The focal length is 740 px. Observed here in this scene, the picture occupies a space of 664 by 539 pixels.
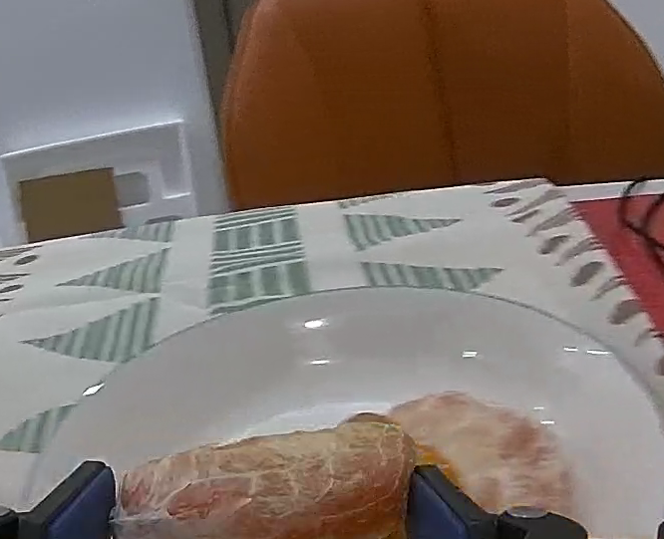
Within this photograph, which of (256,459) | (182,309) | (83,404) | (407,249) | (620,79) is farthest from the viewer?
(620,79)

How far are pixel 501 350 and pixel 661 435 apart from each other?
8.2 cm

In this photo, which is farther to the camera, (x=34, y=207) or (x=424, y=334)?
(x=34, y=207)

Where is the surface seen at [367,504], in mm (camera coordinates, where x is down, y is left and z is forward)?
(41, -7, 126)

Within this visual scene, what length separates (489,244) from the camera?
0.43 m

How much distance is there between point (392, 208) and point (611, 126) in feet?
1.17

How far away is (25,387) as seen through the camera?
13.24 inches

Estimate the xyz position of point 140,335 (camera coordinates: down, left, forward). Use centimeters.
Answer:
(3.4, 9.8, 37.4)

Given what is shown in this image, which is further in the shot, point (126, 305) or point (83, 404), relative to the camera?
point (126, 305)

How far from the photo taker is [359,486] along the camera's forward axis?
4.98 inches

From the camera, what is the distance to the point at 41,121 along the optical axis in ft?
5.46

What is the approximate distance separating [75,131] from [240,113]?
114.3 cm

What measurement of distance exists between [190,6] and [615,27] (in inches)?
43.77

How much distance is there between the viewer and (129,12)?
1579 millimetres

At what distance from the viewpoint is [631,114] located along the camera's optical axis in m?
0.71

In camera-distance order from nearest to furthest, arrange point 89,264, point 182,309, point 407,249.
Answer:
point 182,309 → point 407,249 → point 89,264

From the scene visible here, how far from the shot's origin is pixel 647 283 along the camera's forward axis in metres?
0.38

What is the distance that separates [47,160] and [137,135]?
227mm

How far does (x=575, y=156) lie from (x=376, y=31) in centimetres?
24.5

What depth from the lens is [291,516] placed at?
0.398ft

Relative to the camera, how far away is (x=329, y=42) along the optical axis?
2.364 ft

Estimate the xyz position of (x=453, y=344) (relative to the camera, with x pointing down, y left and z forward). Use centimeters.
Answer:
(2.9, -4.8, 29.1)

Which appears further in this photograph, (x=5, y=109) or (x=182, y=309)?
(x=5, y=109)
